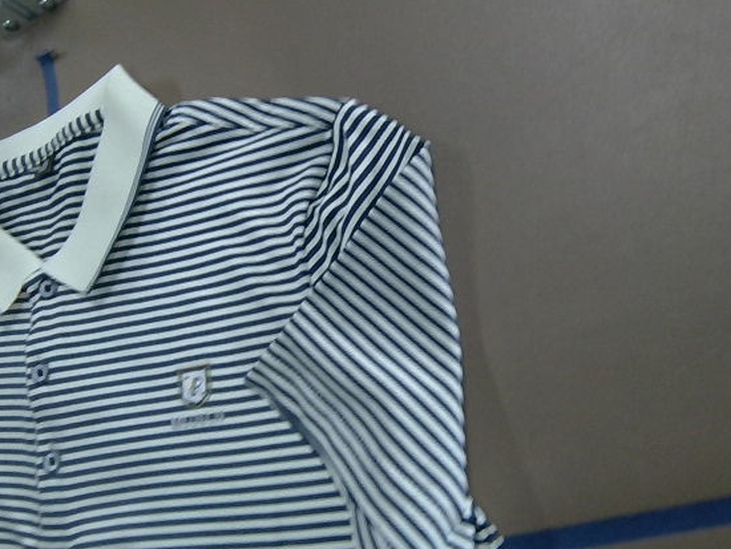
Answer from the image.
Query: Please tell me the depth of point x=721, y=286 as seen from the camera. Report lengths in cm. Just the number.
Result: 23.4
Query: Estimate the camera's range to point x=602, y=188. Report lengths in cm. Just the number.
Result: 25.9
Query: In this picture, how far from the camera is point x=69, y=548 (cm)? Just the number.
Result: 32.7
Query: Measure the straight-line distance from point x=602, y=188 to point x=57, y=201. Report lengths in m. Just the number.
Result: 0.309
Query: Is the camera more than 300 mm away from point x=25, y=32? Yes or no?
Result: yes
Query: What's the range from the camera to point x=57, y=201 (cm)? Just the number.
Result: 37.7
